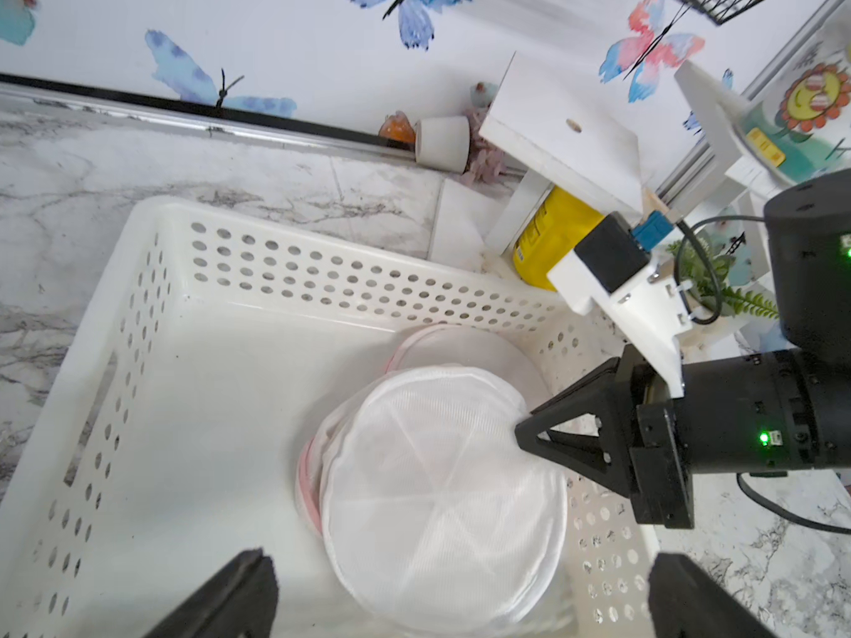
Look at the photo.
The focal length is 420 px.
Q: Is the gripper currently to the right of the yellow bottle at (565, 220), so that it must move left? (Y/N)
A: N.
Q: Compared with the jaws, is the white perforated basket at (244, 319) on the left or the right?
A: Left.
Q: Would a 0.2m advance of the TCP along its approach vector fall short of the yellow bottle at (565, 220)? (Y/N)
A: Y.
Q: How far ahead along the tool axis is the white perforated basket at (244, 319) from the TCP?
A: About 0.226m.
